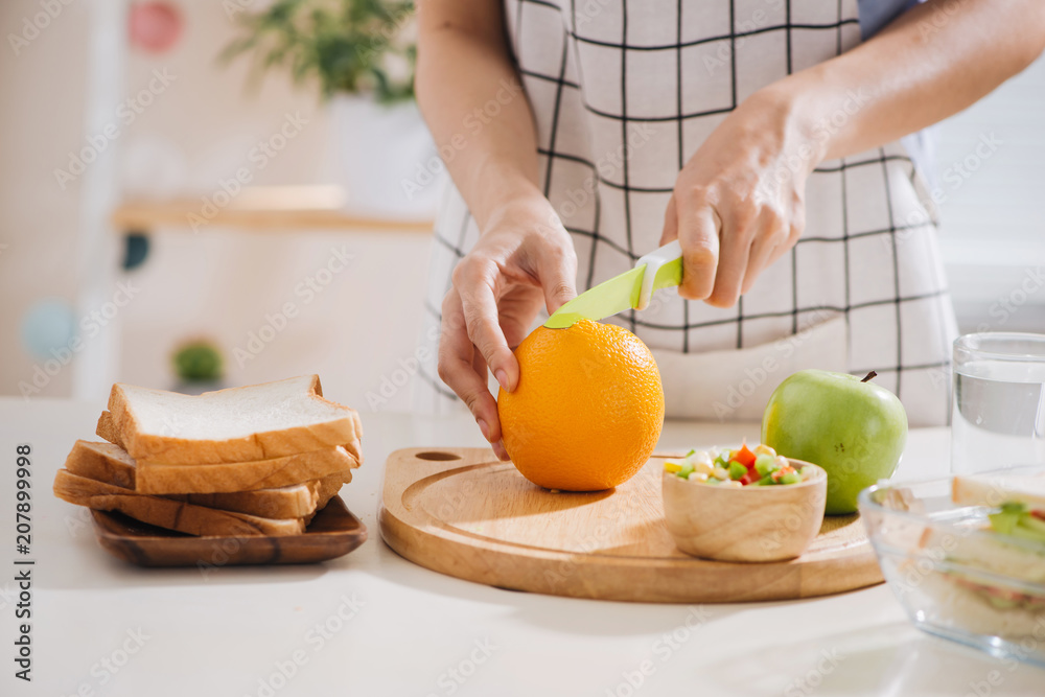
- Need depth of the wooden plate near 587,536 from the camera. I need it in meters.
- Approximately 0.705 meters.
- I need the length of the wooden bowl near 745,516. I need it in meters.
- Approximately 0.075 meters.
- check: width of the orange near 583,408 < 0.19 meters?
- Yes.
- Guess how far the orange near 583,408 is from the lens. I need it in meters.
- Approximately 0.757 meters.
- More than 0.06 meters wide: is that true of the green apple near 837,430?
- Yes.
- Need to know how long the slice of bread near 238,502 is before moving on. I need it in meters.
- Approximately 0.132 meters.
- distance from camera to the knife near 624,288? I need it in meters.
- Approximately 0.779 meters.
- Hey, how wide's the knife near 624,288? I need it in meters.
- Approximately 0.021 meters.
